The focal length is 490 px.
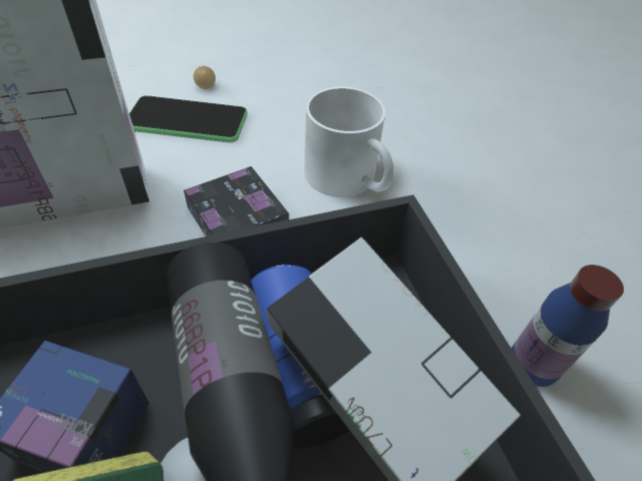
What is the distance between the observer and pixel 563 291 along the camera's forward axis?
0.352 m

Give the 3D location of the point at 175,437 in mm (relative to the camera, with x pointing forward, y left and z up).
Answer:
(363, 108, -146)

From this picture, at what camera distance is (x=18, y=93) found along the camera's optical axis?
398 mm

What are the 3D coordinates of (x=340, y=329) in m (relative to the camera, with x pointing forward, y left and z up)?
(0.299, -0.012, -0.054)

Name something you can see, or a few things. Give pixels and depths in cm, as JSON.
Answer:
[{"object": "box", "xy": [234, 202], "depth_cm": 49.2}, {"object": "bottle", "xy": [568, 324], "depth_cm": 34.6}]

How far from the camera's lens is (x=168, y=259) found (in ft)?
1.283

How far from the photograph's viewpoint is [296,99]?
2.177ft

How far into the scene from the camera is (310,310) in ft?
0.992

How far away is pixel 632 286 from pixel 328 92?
36.5 centimetres

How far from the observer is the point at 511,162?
0.598 meters

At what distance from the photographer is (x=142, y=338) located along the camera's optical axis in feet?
1.362

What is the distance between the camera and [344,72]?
28.14 inches

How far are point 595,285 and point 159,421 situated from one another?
328 millimetres

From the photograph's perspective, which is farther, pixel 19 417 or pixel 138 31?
pixel 138 31

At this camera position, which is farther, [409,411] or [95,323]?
[95,323]

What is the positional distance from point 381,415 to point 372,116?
34.8cm

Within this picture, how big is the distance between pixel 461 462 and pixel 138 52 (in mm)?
696
